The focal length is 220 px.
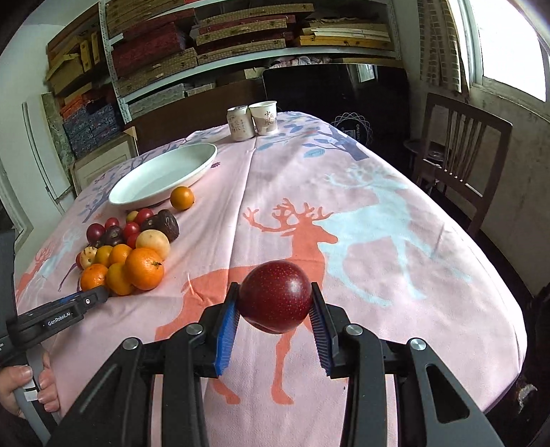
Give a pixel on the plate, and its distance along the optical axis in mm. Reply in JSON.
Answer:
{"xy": [132, 193], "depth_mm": 409}

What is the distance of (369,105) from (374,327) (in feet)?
4.57

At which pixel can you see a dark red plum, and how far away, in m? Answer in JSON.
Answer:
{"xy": [276, 297], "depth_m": 0.098}

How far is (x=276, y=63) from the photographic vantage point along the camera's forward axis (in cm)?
111.7

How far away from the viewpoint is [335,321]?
0.08 m

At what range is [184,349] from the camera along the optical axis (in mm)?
62

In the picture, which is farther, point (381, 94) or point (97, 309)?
point (381, 94)

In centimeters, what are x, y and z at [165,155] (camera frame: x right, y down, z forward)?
(-28.1, -17.9, 49.8)

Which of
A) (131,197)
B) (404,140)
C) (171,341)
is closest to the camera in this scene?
(171,341)

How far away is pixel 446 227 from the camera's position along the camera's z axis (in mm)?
185

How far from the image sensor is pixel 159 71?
3.079ft

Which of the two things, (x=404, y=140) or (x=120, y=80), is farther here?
(x=404, y=140)

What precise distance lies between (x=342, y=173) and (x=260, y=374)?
0.28 meters

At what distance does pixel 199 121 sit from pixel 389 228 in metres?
1.28

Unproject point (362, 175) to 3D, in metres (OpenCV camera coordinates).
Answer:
(0.128, -0.071, 0.298)

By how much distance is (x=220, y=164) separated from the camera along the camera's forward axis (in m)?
0.44

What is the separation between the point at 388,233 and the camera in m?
0.21

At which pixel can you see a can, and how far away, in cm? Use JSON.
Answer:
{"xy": [240, 124], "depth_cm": 51.3}

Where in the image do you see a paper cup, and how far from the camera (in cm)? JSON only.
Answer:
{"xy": [265, 117], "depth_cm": 50.3}

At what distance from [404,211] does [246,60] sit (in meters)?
1.29

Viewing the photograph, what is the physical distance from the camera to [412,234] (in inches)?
7.69
